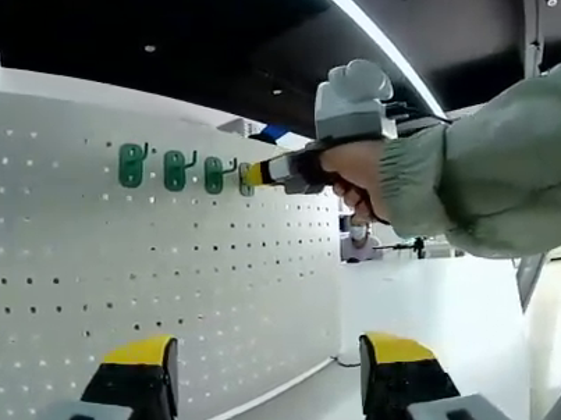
Q: Judging by depth only, is pixel (31, 174) nearer to the viewer than pixel (181, 109)?
1. Yes
2. No
A: 1
Q: How far is pixel (403, 283) from me, looking through this camera?
1. 233 cm
2. 116 cm
3. 468 cm
4. 940 cm
A: 2
Q: camera to pixel (276, 78) distance pls
1. 1230 cm
2. 630 cm
3. 323 cm
4. 165 cm
A: 3
Q: Is pixel (251, 376) set back farther from the camera than pixel (316, 3)?
1. No
2. Yes
A: 1
Q: How far back from the lens is pixel (308, 11)?
1. 445 cm
2. 223 cm
A: 2
Q: Kindly provide the distance between pixel (308, 11) and pixel (403, 283).
1. 237 cm
2. 495 cm
A: 1
Q: Roughly how far is pixel (276, 78) from pixel (316, 3) in the actual scene?
1. 59 cm
2. 120 cm
3. 84 cm
4. 41 cm
A: 2
